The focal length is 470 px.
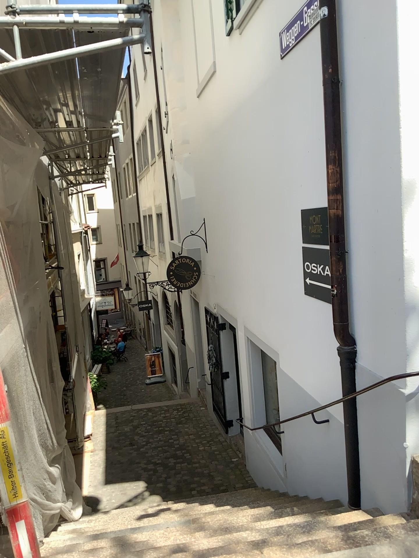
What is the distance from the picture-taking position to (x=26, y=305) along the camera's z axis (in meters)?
3.78

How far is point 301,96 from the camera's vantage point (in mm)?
3566

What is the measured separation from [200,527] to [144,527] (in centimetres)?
54

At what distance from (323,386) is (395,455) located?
1.08 meters

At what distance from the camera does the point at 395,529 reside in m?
2.26

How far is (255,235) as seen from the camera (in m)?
4.93

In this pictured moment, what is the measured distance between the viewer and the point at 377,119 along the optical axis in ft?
8.36

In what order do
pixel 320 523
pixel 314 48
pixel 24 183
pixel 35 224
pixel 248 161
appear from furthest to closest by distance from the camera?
pixel 248 161
pixel 35 224
pixel 24 183
pixel 314 48
pixel 320 523

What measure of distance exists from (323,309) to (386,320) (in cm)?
90

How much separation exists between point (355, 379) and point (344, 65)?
6.52 feet

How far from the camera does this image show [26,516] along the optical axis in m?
2.73

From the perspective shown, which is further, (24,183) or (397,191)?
(24,183)

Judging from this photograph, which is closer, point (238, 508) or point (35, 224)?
point (238, 508)

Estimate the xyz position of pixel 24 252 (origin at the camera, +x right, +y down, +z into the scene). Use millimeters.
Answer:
(-1560, -205, 3895)

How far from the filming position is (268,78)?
163 inches

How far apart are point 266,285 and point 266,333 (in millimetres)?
537

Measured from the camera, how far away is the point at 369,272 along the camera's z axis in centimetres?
281

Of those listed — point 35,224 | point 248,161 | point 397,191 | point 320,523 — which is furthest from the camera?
point 248,161

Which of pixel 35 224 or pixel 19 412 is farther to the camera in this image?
pixel 35 224

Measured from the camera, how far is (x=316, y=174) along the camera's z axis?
3418mm

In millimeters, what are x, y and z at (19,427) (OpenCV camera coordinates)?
(-1129, 888, 2754)

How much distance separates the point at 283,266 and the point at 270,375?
1341mm

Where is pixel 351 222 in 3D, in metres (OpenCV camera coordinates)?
(0.90, -0.35, 2.96)
